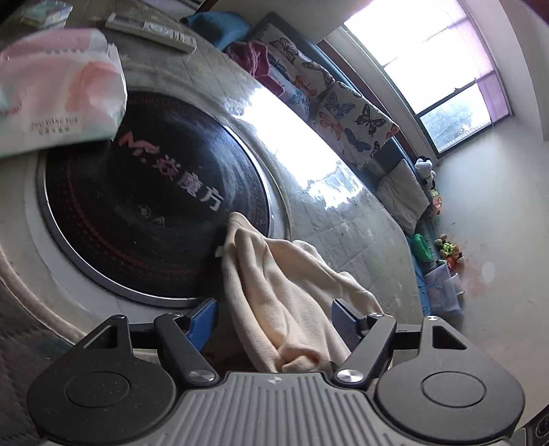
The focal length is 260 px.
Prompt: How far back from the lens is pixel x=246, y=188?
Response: 27.3 centimetres

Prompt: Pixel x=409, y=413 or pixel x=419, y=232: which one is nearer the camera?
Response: pixel x=409, y=413

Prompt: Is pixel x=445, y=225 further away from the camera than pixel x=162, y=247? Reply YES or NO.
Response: YES

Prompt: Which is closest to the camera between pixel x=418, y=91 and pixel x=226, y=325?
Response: pixel x=226, y=325

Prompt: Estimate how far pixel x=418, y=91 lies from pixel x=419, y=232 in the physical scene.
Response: 158.3 centimetres

